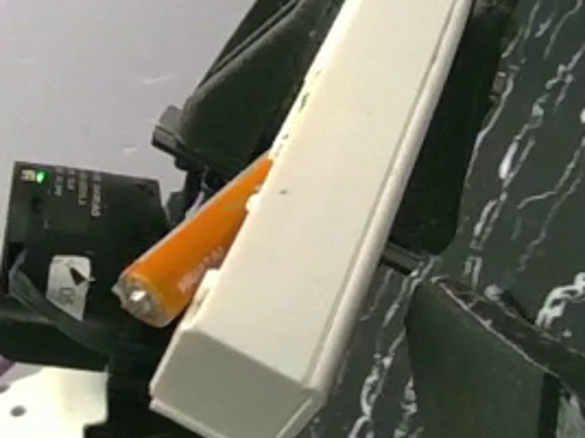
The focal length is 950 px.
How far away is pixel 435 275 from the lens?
69.1 cm

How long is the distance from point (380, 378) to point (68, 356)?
401 millimetres

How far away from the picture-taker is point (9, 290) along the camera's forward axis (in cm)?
30.9

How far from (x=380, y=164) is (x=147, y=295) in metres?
0.04

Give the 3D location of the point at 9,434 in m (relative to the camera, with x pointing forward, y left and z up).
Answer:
(0.360, 0.110, -0.084)

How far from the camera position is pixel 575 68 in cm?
63.2

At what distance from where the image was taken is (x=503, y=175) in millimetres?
660

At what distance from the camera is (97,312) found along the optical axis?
1.039 ft

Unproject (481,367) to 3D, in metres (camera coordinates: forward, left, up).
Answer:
(0.117, -0.022, -0.018)

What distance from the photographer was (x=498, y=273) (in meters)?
0.63

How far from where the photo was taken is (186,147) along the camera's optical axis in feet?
0.80

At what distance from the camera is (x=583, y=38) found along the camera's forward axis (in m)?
0.64

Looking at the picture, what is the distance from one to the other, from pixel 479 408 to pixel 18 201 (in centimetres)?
22.0

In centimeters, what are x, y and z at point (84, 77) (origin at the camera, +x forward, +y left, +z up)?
(71.4, 16.2, 10.9)

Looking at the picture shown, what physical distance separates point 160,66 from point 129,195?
43.1 centimetres

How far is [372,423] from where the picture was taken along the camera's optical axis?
69.0 cm

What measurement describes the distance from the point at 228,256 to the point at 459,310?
3.7 cm
